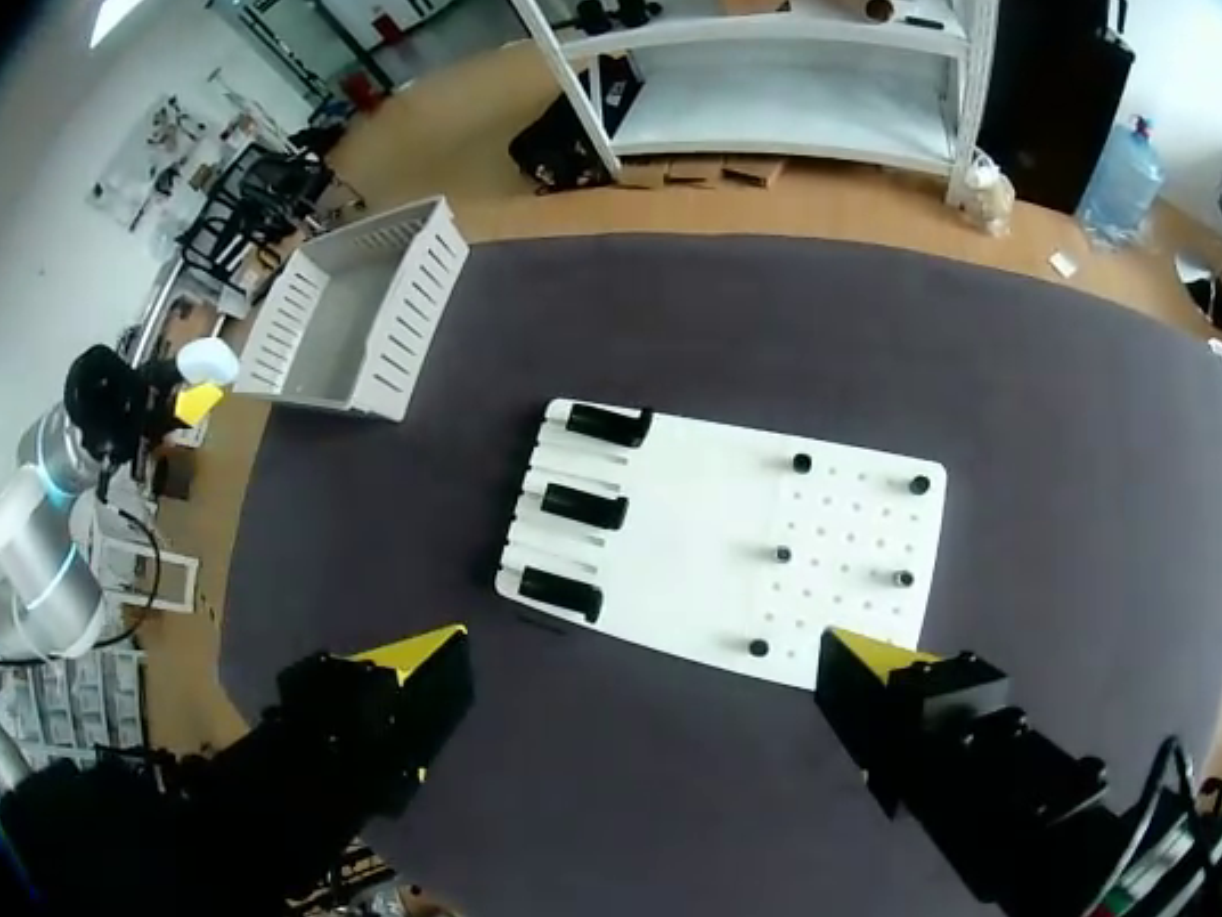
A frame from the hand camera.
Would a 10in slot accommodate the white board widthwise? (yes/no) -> Yes.
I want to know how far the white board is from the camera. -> Approximately 12.1in.
